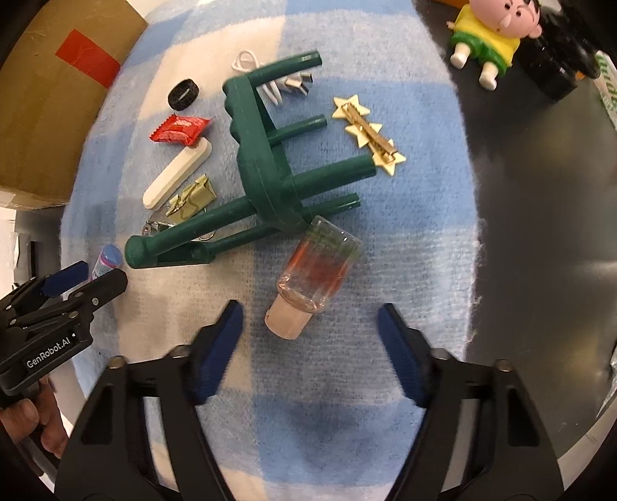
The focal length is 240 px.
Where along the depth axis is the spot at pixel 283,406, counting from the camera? 12.4 centimeters.
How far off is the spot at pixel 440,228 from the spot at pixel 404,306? 4.8 centimeters.
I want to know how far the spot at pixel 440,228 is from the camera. 12.0 centimeters.
